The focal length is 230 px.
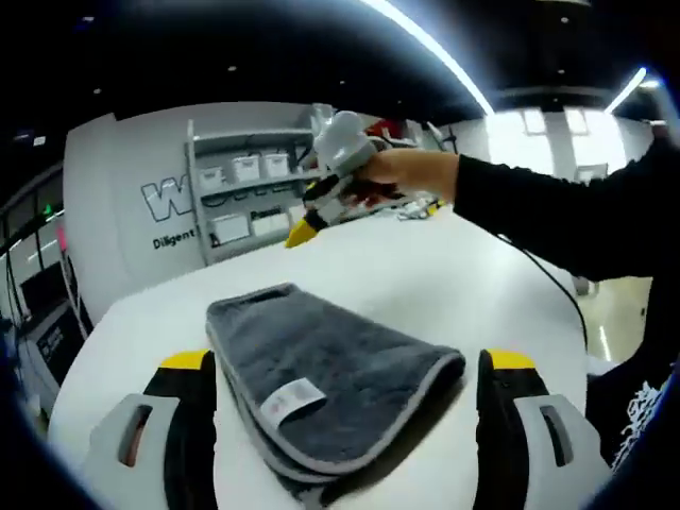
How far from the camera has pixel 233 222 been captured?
2.21 m

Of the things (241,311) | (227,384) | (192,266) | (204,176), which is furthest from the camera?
(192,266)

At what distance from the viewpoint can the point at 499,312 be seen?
24.6 centimetres

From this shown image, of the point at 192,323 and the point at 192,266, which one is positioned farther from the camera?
the point at 192,266

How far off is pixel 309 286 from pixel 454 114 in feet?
19.68

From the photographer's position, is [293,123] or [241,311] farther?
[293,123]

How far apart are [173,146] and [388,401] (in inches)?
120.18

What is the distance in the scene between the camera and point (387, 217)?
1.39 m

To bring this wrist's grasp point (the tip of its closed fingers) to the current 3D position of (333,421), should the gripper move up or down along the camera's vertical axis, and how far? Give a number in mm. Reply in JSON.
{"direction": "down", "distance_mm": 68}

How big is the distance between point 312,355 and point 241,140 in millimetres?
2613

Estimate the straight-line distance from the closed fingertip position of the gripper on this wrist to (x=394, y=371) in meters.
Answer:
0.08

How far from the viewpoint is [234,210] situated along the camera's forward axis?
2.54 meters

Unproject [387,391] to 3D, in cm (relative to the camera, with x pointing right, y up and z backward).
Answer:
(3.3, -10.4, -14.7)

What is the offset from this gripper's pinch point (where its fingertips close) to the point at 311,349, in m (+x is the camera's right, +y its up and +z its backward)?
(-0.031, -0.048, -0.096)

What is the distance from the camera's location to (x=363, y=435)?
11.3 cm

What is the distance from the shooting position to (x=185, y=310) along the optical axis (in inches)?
17.18

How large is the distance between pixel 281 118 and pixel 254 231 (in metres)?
1.85

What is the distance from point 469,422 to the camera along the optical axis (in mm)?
120

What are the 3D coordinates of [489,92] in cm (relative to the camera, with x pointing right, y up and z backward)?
(305.3, 339.1, -305.0)

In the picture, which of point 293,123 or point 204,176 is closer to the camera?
point 204,176

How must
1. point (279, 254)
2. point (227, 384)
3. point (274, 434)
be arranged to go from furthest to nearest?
point (279, 254)
point (227, 384)
point (274, 434)

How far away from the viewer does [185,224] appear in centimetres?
212.3

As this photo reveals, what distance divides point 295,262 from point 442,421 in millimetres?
620

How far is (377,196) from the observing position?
1.074 ft

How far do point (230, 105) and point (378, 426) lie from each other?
344.7 centimetres

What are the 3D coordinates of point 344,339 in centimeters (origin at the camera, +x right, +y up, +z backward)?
(0.1, -9.3, -23.6)

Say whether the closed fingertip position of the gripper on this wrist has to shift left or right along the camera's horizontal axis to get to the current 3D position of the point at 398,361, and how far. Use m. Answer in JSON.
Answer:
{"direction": "right", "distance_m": 0.050}
